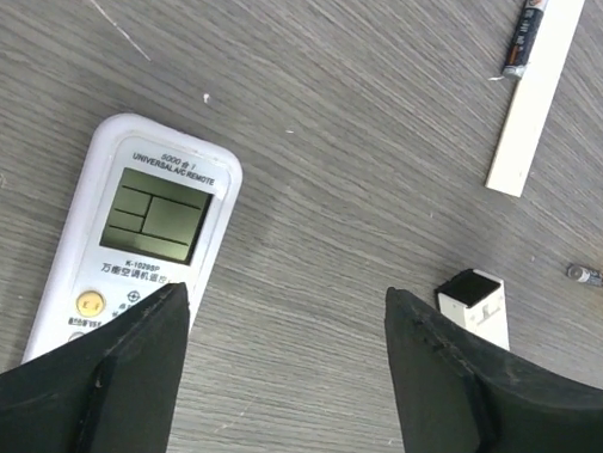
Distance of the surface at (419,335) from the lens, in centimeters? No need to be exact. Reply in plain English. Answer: The distance from the camera to the surface at (419,335) is 11 centimeters.
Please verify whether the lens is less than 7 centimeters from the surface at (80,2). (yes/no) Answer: no
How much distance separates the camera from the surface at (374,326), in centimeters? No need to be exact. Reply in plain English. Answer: The surface at (374,326) is at a depth of 26 centimeters.
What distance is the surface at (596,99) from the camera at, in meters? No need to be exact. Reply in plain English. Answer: The depth of the surface at (596,99) is 0.31 meters.
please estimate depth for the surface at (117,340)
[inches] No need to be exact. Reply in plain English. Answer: The surface at (117,340) appears at a camera distance of 4 inches.
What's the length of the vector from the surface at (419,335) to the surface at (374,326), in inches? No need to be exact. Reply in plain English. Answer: The segment joining the surface at (419,335) and the surface at (374,326) has a length of 6 inches.
